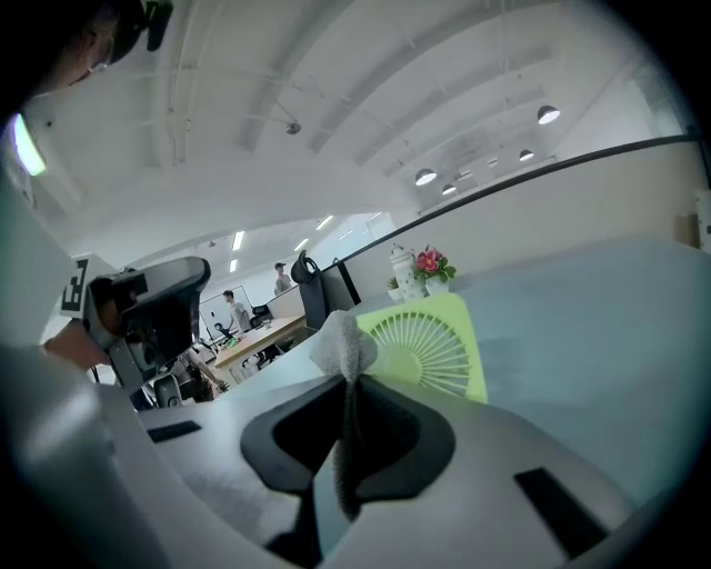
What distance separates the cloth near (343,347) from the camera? 11.1cm
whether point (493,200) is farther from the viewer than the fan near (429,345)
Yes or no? yes
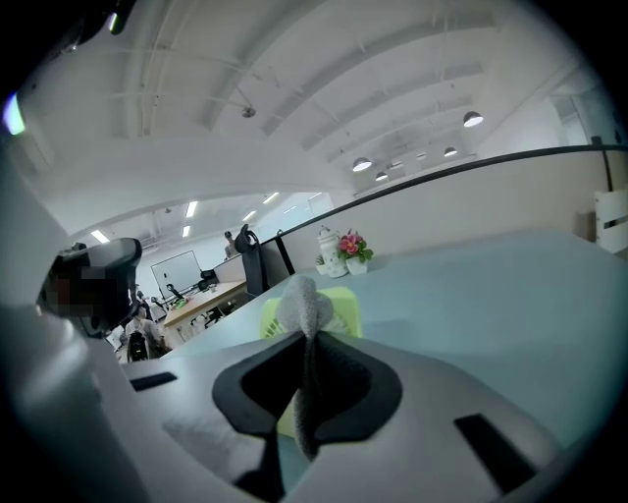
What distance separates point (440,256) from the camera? 37.0cm
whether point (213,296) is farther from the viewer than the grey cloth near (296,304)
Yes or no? yes
